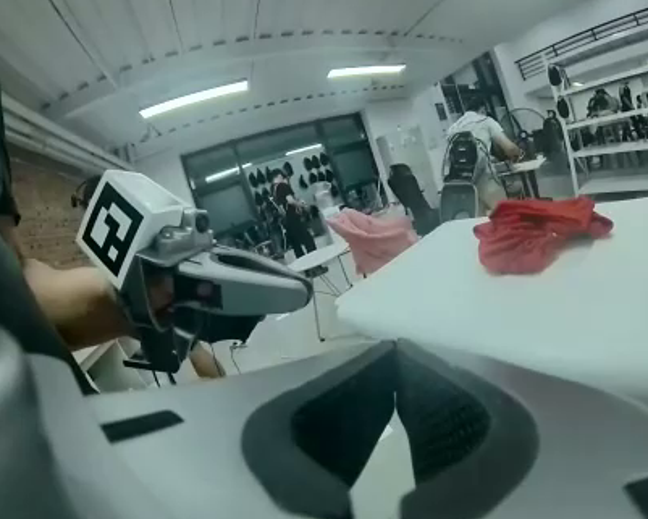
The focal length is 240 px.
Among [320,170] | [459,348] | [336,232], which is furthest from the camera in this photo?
[320,170]

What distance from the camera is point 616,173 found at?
1.572 m

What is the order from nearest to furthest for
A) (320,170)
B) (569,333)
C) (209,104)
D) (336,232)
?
(569,333)
(336,232)
(209,104)
(320,170)

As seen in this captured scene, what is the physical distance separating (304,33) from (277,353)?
3207 mm

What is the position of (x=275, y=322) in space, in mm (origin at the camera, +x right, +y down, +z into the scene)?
(-526, 670, 2692)

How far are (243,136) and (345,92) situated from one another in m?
2.089

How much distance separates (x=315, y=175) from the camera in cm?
466.3

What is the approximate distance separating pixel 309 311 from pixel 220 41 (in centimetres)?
288.7

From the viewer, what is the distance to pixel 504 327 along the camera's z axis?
0.945ft

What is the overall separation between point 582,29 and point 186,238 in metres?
9.907

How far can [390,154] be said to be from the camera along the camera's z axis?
4.188 meters

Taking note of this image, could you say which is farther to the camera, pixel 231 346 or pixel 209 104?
pixel 209 104

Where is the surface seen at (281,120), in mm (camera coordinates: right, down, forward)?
(-890, -2520, 4193)

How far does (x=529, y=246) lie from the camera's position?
0.341 meters

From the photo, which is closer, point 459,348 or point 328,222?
point 459,348

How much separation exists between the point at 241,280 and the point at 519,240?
0.456 meters

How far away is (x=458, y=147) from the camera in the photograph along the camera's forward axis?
1530 millimetres

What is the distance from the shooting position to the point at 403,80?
375.9 cm

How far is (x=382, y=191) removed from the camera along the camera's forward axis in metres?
4.999

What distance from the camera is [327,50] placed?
2.245 metres

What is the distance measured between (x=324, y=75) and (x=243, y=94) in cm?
125.4

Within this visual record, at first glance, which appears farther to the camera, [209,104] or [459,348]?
[209,104]

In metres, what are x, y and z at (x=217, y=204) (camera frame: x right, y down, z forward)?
(-1.924, -0.921, 4.330)
